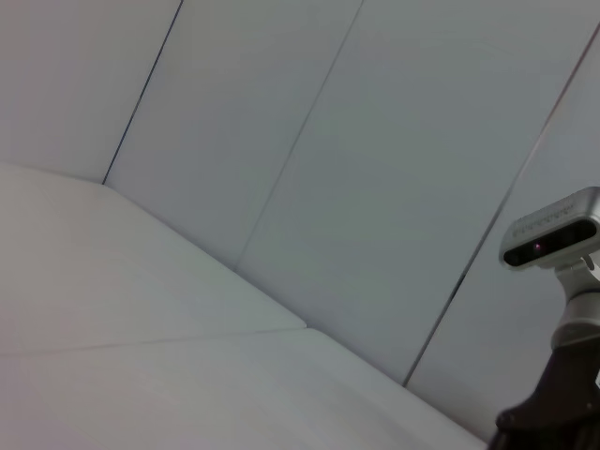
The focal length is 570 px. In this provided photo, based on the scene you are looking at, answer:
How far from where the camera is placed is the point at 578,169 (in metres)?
0.799

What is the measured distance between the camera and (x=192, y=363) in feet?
2.042

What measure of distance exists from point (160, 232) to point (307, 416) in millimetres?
554

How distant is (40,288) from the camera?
2.037 ft

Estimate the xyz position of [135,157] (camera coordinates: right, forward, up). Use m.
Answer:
(-0.321, 1.161, 0.145)

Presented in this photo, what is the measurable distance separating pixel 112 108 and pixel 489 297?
2.536 feet

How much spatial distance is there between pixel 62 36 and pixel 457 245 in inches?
28.93

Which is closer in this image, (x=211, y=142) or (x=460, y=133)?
(x=460, y=133)

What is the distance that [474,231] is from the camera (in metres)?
0.859

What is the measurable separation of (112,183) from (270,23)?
45.8cm

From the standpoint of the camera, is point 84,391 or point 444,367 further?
point 444,367

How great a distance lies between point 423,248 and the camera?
0.893 m

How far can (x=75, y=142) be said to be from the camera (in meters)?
1.092

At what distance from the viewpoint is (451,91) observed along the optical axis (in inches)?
35.10

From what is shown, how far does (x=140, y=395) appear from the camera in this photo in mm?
513

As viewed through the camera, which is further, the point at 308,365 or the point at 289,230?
the point at 289,230

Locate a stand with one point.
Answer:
(577, 323)

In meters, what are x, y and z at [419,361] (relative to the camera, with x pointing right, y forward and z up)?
(0.194, 0.886, -0.206)
